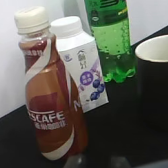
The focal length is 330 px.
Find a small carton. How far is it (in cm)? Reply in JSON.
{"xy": [83, 62], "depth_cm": 41.3}
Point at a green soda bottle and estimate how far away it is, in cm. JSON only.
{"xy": [105, 15], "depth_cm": 45.8}
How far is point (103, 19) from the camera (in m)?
0.461
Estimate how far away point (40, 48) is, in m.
0.310
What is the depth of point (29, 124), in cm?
43.8
